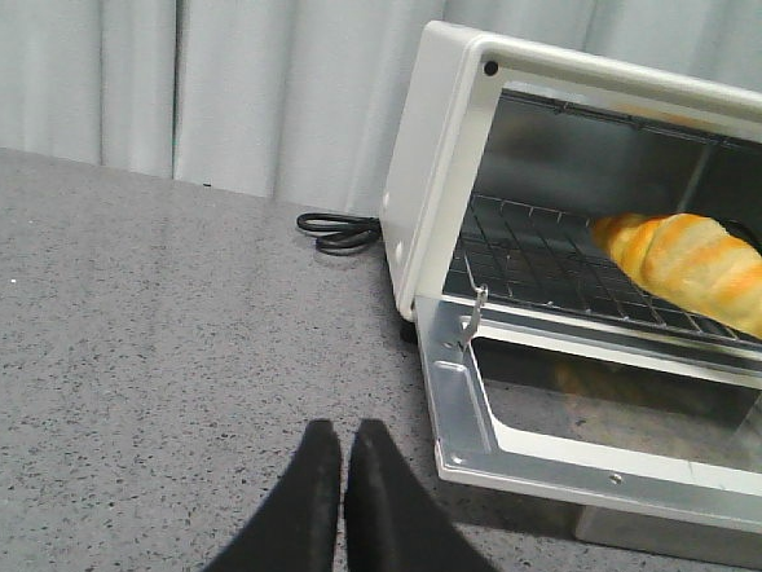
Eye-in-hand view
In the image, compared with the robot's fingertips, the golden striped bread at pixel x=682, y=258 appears higher.
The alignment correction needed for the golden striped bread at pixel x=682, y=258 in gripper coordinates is 21 centimeters to the right and 5 centimeters down.
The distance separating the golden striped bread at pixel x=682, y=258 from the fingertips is 35 centimeters.
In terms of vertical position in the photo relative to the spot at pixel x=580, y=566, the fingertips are further up.
